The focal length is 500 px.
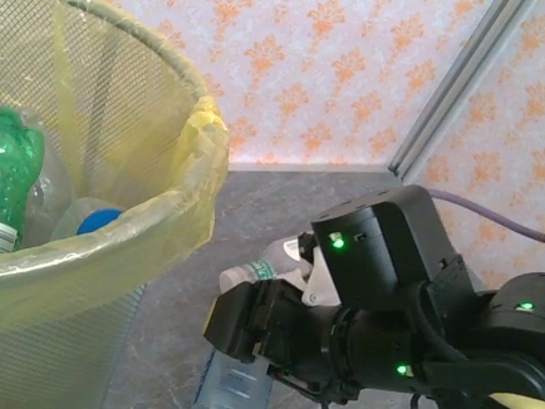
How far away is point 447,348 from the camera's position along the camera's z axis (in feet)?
0.86

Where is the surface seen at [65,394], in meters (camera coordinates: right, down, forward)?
(-0.124, 0.114, 0.279)

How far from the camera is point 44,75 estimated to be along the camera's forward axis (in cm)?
34.6

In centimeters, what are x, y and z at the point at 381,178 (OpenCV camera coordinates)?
(18.4, -4.3, 87.1)

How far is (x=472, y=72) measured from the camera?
0.82 metres

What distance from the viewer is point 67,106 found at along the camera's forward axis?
0.36 m

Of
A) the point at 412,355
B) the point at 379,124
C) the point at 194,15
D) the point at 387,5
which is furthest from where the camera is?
the point at 379,124

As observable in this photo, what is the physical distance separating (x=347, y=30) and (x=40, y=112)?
47.2cm

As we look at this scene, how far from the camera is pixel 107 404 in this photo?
1.341 ft

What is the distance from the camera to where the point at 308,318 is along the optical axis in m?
0.36

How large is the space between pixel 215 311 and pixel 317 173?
0.45 meters

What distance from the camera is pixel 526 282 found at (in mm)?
283

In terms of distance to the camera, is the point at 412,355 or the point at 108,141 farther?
the point at 108,141

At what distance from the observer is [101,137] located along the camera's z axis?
360mm

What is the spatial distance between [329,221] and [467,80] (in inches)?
25.07

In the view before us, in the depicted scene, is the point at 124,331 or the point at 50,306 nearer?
the point at 50,306

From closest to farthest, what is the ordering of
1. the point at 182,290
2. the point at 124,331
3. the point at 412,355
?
the point at 412,355 < the point at 124,331 < the point at 182,290

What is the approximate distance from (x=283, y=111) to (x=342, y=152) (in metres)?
0.17

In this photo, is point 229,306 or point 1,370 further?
point 229,306

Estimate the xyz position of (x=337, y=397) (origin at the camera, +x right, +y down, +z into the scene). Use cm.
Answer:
(4.8, 14.4, 36.5)

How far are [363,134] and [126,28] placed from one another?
600mm

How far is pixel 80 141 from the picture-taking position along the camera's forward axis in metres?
0.37

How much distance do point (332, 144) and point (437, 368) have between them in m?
0.62
